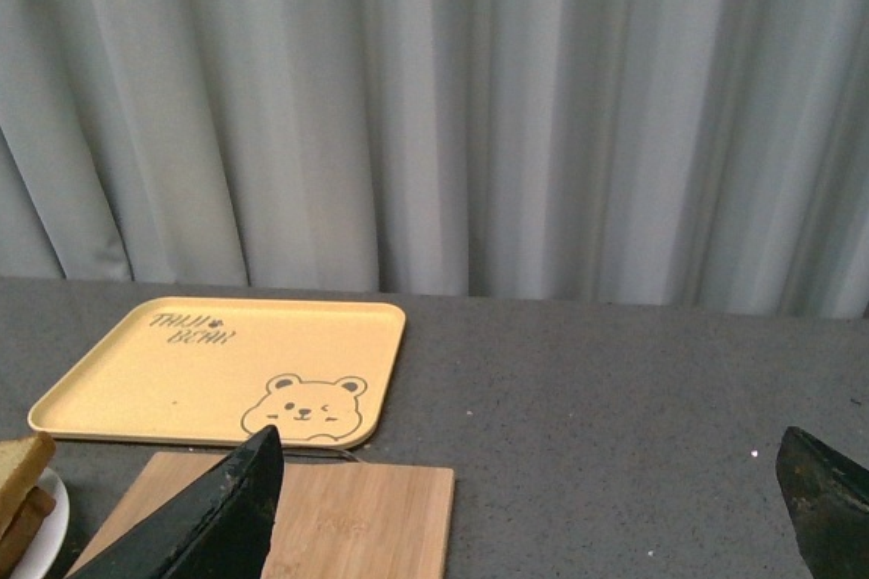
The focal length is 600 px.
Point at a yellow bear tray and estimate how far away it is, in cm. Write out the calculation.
Location: (192, 368)
Endpoints: (73, 367), (388, 376)
Apparent size = sqrt((388 - 73)^2 + (376 - 367)^2) = 315 px
Physical size ≈ 31.1 cm
Distance from the camera = focal length * physical size / apparent size = 600 * 31.1 / 315 = 59.2 cm
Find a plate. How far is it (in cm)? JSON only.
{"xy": [38, 557], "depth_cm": 38.6}
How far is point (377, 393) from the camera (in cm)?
56.0
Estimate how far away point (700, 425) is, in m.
0.53
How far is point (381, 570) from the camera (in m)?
0.38
